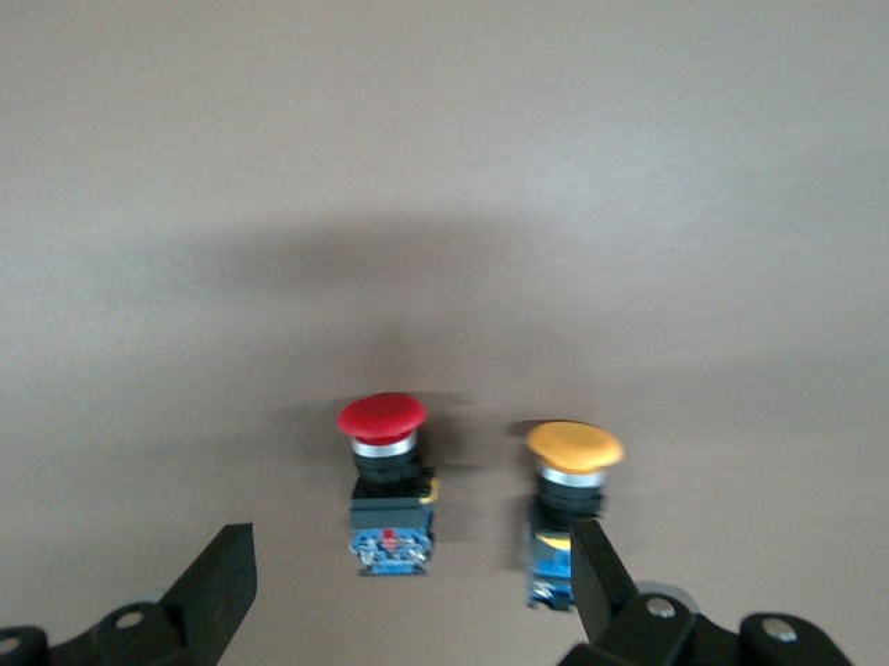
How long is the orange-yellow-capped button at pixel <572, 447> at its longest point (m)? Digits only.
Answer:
0.039
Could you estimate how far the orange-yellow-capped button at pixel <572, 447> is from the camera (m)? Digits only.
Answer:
0.228
